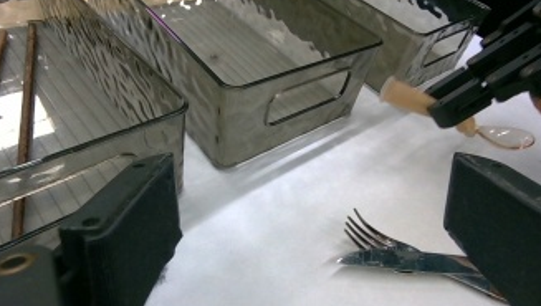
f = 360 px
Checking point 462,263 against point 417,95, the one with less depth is point 462,263.
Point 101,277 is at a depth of 6.5 centimetres.
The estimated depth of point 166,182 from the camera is 9.0 centimetres.
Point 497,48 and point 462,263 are 15.9 centimetres apart.
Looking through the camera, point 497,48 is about 25.8 centimetres away.
